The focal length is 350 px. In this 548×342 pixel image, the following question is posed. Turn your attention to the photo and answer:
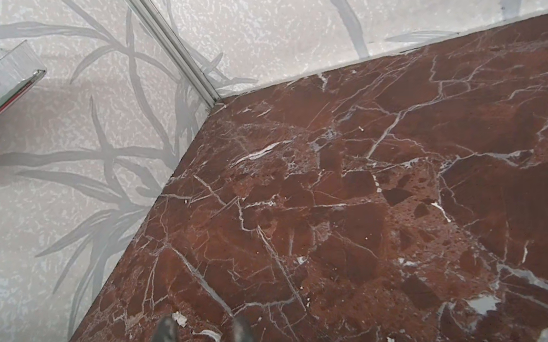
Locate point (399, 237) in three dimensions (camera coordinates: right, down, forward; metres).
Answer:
(0.123, 0.061, 0.412)

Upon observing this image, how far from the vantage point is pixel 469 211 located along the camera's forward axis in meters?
0.397

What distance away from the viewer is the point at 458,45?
1.813ft

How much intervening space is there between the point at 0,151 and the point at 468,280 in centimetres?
66.3

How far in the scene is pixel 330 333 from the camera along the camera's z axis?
0.383m

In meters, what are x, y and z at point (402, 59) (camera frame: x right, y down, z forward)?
(0.192, -0.167, 0.595)

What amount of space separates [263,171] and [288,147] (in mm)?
57

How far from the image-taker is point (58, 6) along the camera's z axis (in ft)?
1.977

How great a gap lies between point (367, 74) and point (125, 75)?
1.605 ft

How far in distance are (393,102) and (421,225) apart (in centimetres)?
19.9

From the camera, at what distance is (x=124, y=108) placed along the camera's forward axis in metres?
0.720

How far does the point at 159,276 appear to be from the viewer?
1.831 ft

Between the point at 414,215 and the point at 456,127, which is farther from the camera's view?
the point at 456,127

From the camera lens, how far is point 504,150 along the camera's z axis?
0.420 m

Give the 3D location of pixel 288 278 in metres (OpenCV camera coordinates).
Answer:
(0.011, 0.116, 0.444)

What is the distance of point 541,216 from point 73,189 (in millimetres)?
667

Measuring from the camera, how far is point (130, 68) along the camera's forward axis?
2.401 feet

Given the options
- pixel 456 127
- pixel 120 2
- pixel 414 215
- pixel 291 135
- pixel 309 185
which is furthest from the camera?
pixel 120 2

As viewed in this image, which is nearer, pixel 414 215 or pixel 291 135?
pixel 414 215

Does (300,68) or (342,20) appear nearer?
(342,20)

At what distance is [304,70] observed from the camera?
735 mm

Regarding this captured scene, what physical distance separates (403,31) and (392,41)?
0.071ft

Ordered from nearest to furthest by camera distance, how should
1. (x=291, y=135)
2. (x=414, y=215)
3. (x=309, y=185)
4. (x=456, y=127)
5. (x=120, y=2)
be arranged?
(x=414, y=215) → (x=456, y=127) → (x=309, y=185) → (x=291, y=135) → (x=120, y=2)
